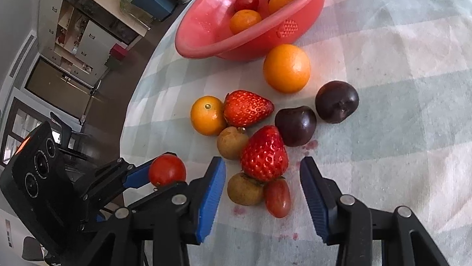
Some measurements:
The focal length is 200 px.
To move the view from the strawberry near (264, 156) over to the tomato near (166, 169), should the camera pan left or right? Left.
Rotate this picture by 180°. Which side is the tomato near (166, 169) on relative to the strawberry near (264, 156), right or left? Right.
